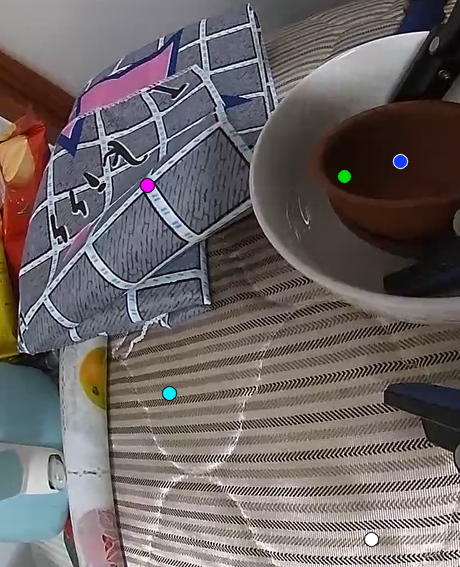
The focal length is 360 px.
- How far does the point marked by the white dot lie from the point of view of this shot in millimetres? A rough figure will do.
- Approximately 110 millimeters
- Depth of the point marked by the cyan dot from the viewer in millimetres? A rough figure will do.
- Approximately 196 millimeters
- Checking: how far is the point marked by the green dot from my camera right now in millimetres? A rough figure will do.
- Approximately 121 millimeters
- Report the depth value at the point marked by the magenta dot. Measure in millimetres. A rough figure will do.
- Approximately 157 millimeters
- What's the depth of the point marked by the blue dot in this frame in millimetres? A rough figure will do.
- Approximately 122 millimeters
